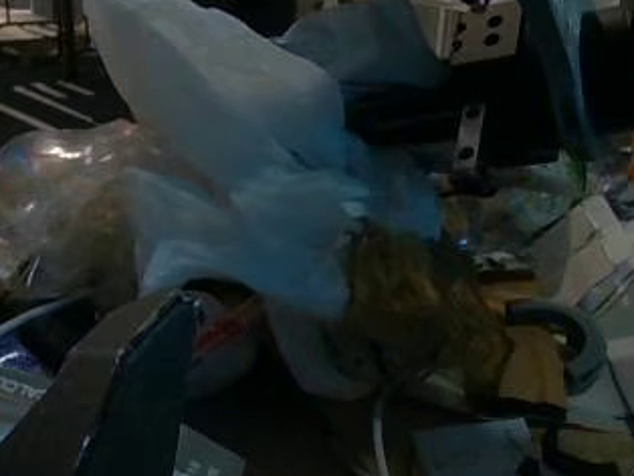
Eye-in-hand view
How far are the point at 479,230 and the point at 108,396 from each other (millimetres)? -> 427 millimeters
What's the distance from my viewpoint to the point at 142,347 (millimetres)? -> 90 millimeters
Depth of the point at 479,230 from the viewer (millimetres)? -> 490 millimeters
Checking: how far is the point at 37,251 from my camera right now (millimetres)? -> 348 millimeters
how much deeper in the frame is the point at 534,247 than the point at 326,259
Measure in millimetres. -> 215 millimeters
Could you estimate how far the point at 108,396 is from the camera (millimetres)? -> 80 millimeters
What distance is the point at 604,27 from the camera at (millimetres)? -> 286 millimeters
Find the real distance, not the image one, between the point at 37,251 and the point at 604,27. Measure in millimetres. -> 243 millimeters
